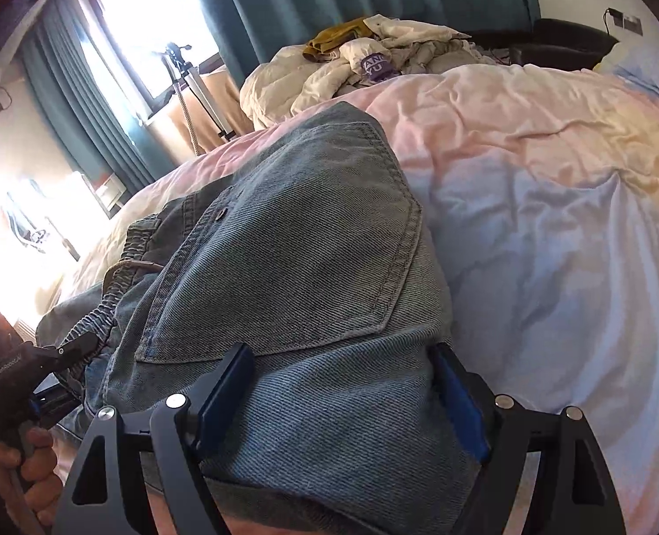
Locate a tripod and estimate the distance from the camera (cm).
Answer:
[195, 87], 85.8 cm

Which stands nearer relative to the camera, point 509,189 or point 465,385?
point 465,385

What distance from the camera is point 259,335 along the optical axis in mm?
114

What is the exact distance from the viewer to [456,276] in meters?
0.143

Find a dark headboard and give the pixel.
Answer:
[571, 34]

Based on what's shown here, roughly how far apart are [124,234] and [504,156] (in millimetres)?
546

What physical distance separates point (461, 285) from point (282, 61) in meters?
1.113

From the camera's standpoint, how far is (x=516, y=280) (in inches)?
4.98

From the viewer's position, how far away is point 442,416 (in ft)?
0.288

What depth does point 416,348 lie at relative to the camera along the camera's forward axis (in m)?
0.103

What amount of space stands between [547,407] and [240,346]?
14.1 centimetres

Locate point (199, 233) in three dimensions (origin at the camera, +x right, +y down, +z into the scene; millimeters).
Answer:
(-87, -23, 166)

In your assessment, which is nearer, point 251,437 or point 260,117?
point 251,437

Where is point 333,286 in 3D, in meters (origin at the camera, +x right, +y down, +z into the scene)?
(0.002, 0.008, 0.119)

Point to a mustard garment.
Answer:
(337, 36)

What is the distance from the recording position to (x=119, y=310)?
0.574 ft

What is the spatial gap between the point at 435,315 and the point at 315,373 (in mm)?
57

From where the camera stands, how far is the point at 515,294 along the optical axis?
0.122 metres

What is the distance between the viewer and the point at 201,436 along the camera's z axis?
0.201 ft

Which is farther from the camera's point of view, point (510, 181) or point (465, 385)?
point (510, 181)
